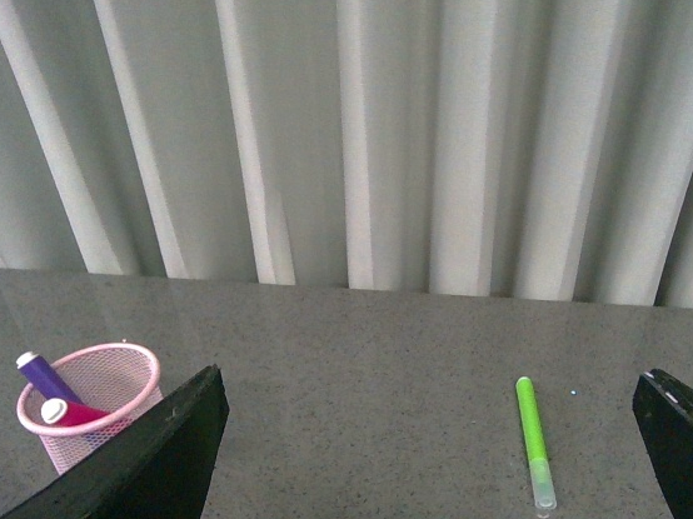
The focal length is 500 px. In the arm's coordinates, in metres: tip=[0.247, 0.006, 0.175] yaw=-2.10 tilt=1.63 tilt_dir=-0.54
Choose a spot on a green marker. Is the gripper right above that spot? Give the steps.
Green marker: at (536, 444)
Where the gripper would land: below the image
Offset right in the image ≈ 0.112 m
Offset up in the image ≈ 0.220 m
Image right, in the arm's axes = (cos(yaw), sin(yaw)) = (cos(-2.10), sin(-2.10)) = (-0.505, -0.863)
Image up, in the arm's axes = (-sin(yaw), cos(yaw)) = (0.863, -0.505)
Move = offset right × image right + offset up × image up = 0.112 × (-0.505, -0.863) + 0.220 × (0.863, -0.505) = (0.133, -0.208) m
Target = tip + move = (0.247, 0.006) + (0.133, -0.208) = (0.380, -0.202) m
Distance to move = √(0.133² + (-0.208)²) = 0.247 m
Lined up (within 0.02 m)? 0.247 ≥ 0.02, so no
